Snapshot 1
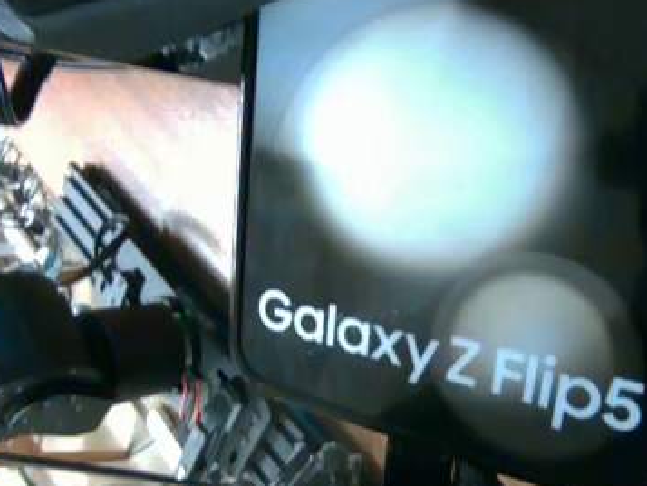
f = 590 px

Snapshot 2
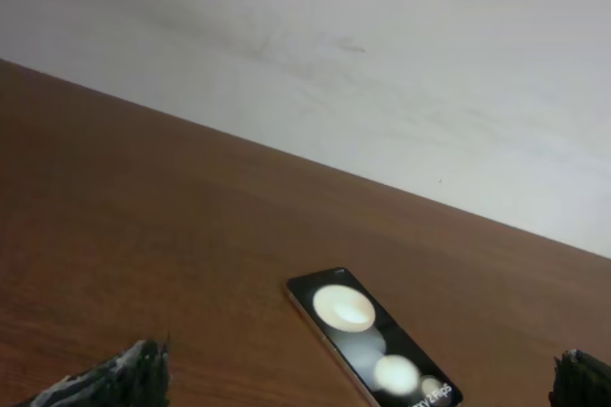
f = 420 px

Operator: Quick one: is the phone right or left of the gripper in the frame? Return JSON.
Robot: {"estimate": "right"}
